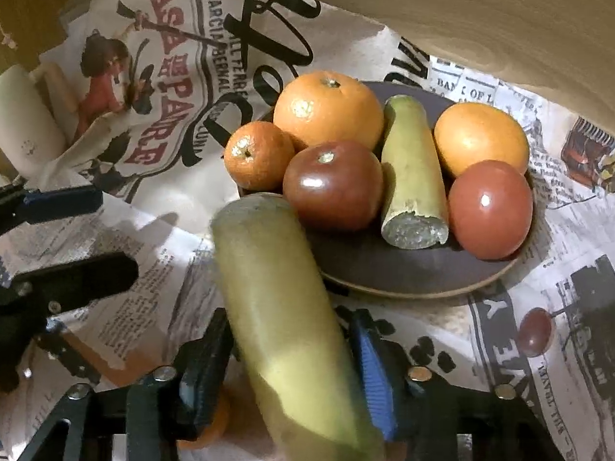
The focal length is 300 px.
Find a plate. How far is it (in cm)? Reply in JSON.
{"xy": [361, 261], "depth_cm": 13.7}
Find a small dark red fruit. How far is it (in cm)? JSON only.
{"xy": [334, 182], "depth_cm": 12.3}
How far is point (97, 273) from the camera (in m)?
0.095
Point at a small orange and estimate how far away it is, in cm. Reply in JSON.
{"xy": [320, 108], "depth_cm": 14.6}
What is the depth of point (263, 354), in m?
0.091
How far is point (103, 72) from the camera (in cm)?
25.3
